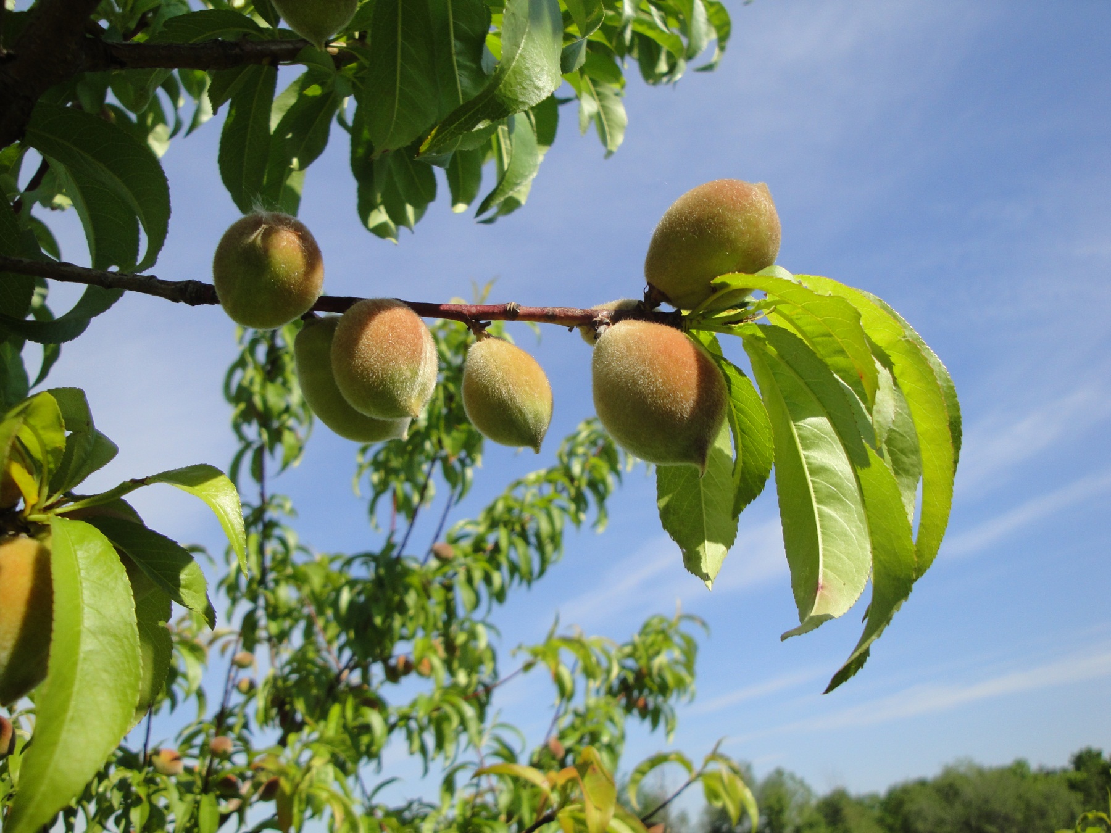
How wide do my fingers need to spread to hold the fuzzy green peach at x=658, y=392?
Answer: 1.3 inches.
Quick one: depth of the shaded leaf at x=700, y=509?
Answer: 11.2 inches.
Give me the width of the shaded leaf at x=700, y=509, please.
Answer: 0.9 inches.
